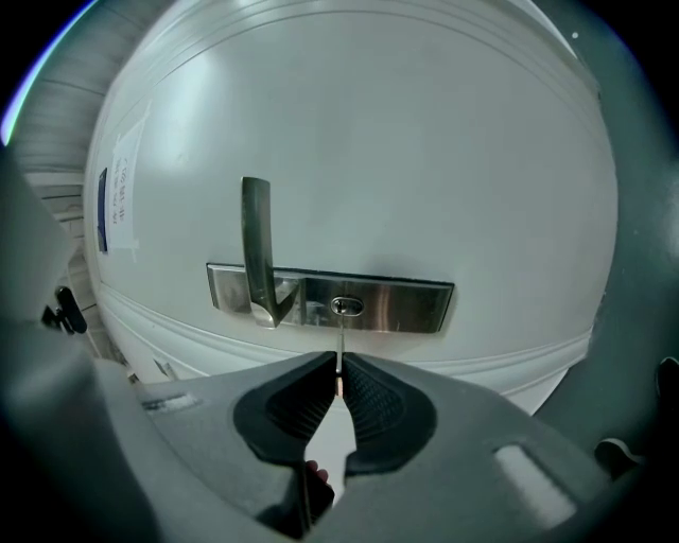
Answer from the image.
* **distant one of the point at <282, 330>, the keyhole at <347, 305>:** The point at <282, 330>
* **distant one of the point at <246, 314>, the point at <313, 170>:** The point at <246, 314>
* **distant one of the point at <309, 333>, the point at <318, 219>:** The point at <309, 333>
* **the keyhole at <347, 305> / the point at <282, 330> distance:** 4.0 in
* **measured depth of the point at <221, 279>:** 7.2 in
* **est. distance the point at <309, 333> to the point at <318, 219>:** 5.7 in
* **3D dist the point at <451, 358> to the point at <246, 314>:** 12.2 in
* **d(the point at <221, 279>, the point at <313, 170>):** 7.0 in
